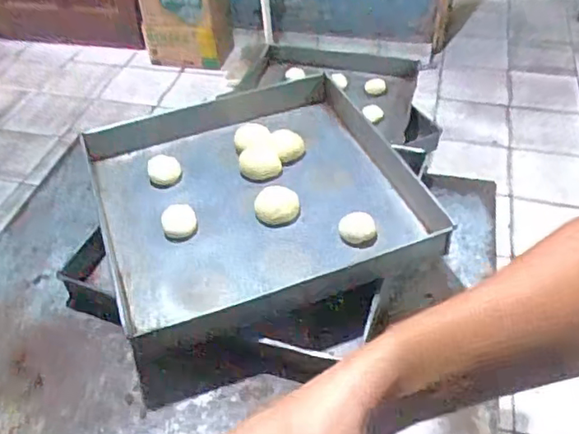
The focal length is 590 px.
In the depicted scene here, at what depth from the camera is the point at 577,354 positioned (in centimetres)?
36.2

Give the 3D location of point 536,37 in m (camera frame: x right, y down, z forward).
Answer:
(1.007, -0.732, 2.404)

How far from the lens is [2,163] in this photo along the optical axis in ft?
8.609

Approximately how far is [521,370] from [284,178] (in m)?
0.666

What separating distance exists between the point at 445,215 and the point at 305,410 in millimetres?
656

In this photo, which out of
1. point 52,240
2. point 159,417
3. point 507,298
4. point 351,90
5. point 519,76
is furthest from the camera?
point 519,76

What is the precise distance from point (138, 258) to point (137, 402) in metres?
0.213

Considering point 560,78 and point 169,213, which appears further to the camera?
point 560,78

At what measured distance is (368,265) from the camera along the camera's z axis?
834 millimetres

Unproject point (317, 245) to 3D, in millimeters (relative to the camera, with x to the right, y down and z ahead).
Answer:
(43, 43, 899)

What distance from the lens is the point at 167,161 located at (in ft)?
3.326

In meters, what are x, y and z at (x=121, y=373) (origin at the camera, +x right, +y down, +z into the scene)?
(-0.235, 0.219, 0.824)

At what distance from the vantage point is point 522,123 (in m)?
2.408

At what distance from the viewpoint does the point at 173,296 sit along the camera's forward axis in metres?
0.855

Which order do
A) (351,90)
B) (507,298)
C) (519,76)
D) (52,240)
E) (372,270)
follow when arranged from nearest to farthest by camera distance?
(507,298)
(372,270)
(52,240)
(351,90)
(519,76)

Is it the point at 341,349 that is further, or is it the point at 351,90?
the point at 351,90

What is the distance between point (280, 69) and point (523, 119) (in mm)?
1079

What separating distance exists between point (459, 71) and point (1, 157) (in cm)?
202.2

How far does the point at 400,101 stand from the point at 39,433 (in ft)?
3.741

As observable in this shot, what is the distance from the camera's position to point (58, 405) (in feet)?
2.672

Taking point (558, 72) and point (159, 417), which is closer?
point (159, 417)

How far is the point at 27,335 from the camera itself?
91.5 cm

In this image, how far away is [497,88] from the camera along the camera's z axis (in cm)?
232.5
